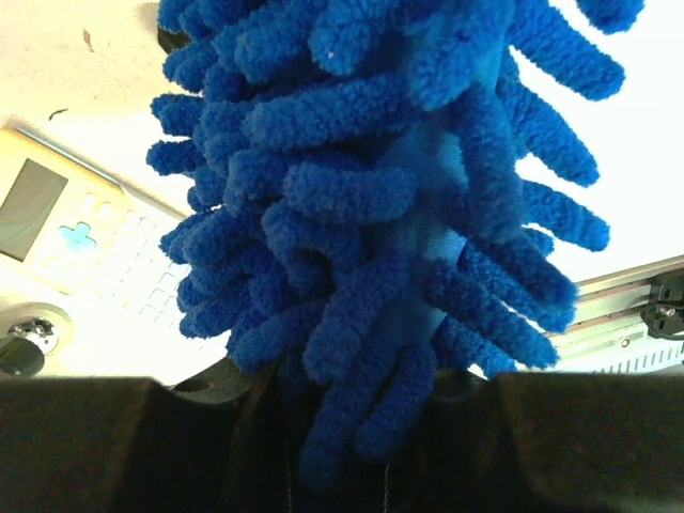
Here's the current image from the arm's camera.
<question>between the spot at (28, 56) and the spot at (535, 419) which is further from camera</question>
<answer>the spot at (28, 56)</answer>
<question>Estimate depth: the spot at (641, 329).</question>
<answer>approximately 43.0 cm</answer>
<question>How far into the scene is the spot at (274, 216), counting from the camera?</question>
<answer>approximately 7.6 cm</answer>
